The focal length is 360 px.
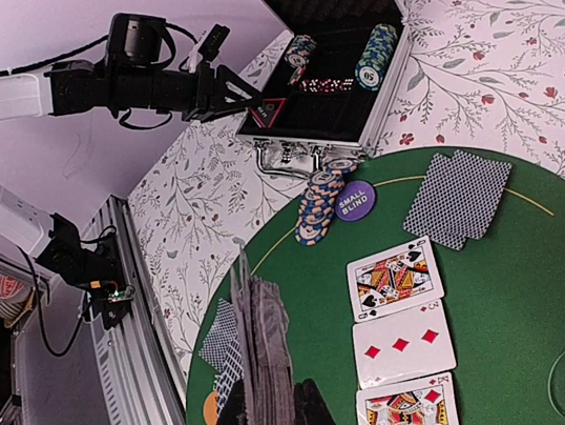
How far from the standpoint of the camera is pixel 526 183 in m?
0.274

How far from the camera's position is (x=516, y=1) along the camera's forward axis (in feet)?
1.175

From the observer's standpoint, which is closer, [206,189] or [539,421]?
[539,421]

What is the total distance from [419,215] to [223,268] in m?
0.245

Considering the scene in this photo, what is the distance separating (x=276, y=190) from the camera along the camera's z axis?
44.7 cm

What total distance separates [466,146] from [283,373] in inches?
12.86

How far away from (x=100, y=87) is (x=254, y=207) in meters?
0.246

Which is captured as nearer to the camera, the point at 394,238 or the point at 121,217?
the point at 394,238

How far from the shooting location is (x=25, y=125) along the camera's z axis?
550 millimetres

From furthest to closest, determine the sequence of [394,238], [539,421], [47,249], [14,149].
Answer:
1. [14,149]
2. [47,249]
3. [394,238]
4. [539,421]

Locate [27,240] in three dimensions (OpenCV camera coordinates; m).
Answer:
(-0.369, 0.041, 0.428)

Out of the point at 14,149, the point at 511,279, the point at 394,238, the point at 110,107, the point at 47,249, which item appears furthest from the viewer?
the point at 14,149

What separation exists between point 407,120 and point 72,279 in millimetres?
530

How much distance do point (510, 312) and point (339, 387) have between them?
0.160 meters

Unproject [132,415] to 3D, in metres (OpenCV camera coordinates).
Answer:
(-0.203, 0.278, 0.408)

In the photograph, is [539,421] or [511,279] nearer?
[539,421]

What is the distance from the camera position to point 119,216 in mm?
670

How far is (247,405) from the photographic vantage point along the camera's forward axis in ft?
0.239

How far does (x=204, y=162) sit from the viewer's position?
569mm

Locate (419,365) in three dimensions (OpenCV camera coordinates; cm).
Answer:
(11.2, 12.4, 26.0)

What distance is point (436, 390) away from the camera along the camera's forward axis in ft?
0.792

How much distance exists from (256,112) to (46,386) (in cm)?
67.7

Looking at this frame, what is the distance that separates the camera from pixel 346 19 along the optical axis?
0.463 m
